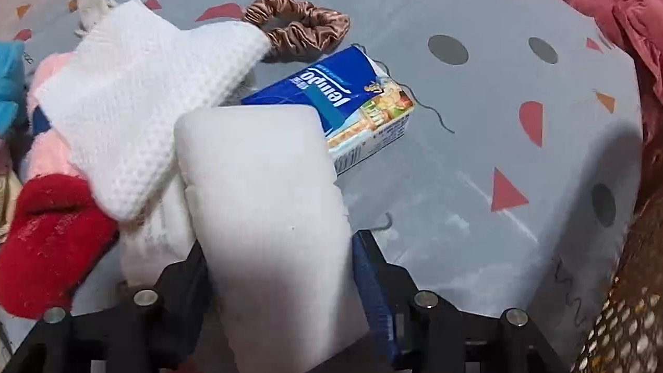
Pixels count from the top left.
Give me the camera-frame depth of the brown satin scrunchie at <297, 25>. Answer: 185 mm
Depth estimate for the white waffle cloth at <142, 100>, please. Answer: 134 mm
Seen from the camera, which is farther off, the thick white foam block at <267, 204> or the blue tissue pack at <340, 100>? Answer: The blue tissue pack
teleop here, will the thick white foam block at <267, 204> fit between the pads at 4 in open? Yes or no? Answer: Yes
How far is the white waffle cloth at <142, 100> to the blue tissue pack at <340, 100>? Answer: 93 mm
